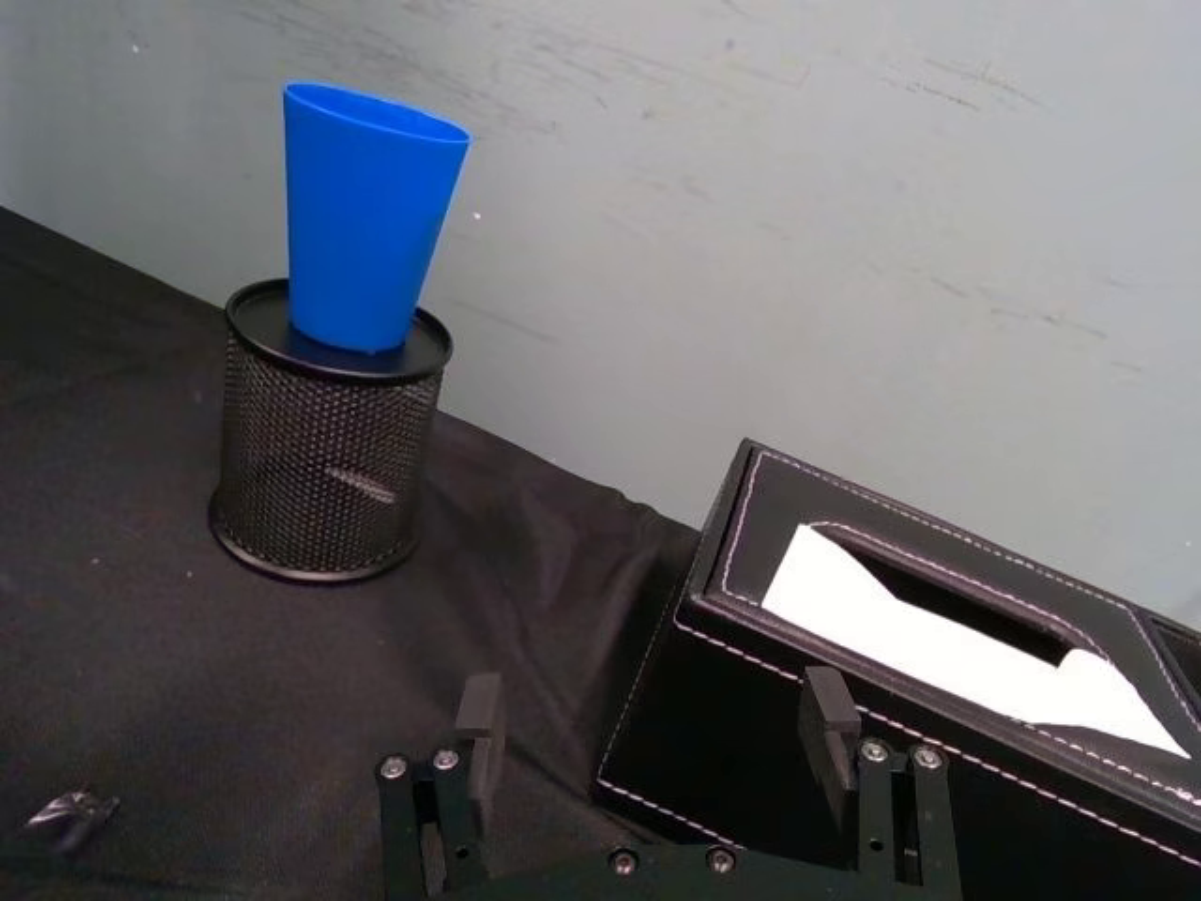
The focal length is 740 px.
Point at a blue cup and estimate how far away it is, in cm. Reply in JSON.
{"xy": [366, 214], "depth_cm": 24.2}
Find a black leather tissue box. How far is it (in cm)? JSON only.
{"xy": [901, 697], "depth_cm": 20.0}
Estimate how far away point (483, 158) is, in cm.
68.8
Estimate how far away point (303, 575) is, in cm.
29.3
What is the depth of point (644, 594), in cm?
35.4
